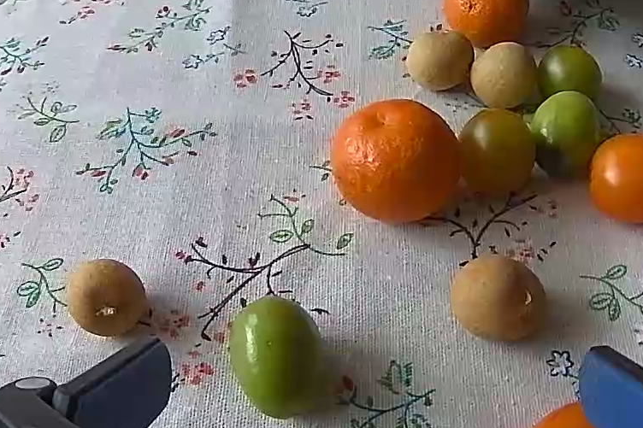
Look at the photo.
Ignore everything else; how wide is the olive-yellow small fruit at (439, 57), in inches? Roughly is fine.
1
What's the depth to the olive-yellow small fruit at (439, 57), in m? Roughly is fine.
0.25
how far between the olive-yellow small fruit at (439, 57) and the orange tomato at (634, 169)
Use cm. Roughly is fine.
9
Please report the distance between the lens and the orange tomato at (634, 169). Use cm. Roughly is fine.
20
